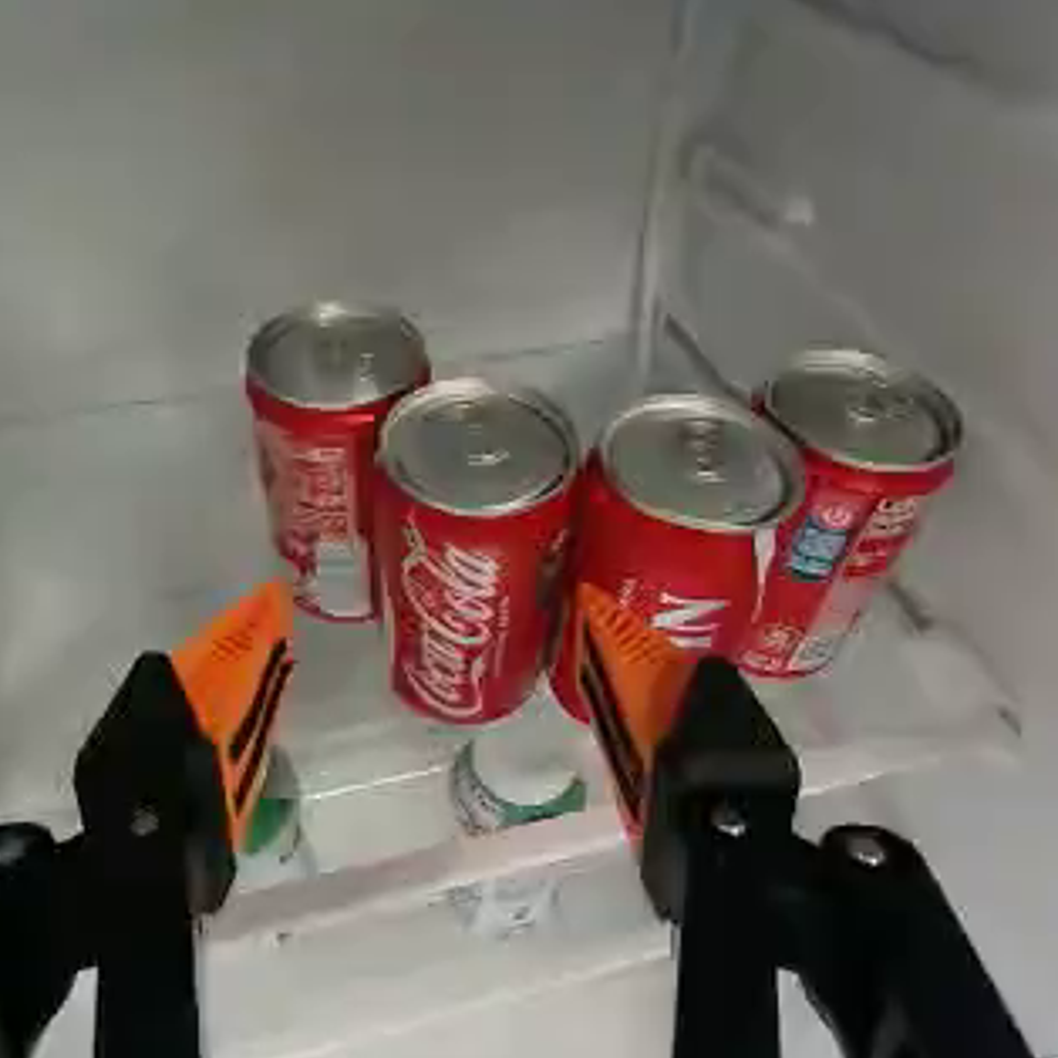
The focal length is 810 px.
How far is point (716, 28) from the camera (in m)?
0.35
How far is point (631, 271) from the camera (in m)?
0.43
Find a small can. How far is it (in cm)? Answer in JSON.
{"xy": [328, 365], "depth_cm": 24.1}
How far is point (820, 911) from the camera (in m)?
0.12
